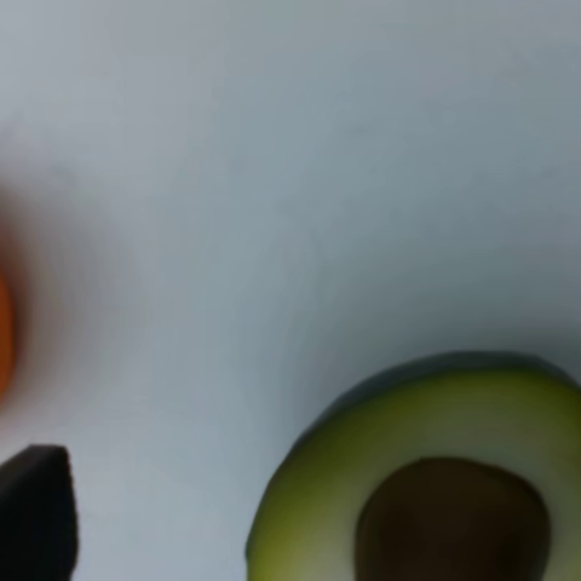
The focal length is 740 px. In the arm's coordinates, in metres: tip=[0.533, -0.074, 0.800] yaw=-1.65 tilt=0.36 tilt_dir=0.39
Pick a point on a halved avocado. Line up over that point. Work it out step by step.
Halved avocado: pixel (465, 466)
Where the gripper would land: (373, 436)
Error right in the picture ≈ 0.017 m
Error up in the picture ≈ -0.005 m
Picture right, in the arm's axes = (cos(yaw), sin(yaw)) = (cos(-1.65), sin(-1.65)) = (-0.079, -0.997)
Picture up, in the arm's axes = (-sin(yaw), cos(yaw)) = (0.997, -0.079)
Move = error right · picture right + error up · picture up = 0.017 · (-0.079, -0.997) + (-0.005) · (0.997, -0.079) = (-0.006, -0.017) m
Target = tip + move = (0.533, -0.074) + (-0.006, -0.017) = (0.527, -0.091) m
Length of the move = √((-0.006)² + (-0.017)²) = 0.018 m
Already lined up (within 0.02 m)? 0.018 < 0.02, so yes
